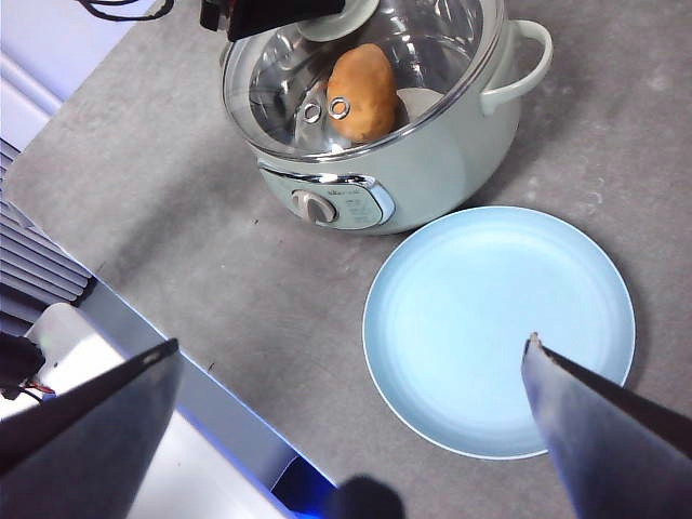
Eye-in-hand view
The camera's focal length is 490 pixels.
With depth held fixed, what translation aligns the gripper with the potato seen at 362,94? No need to be exact.
=> Right: 8 millimetres and up: 52 millimetres.
What distance separates the potato seen at 362,94 from the camera? No need to be exact.
=> 416 millimetres.
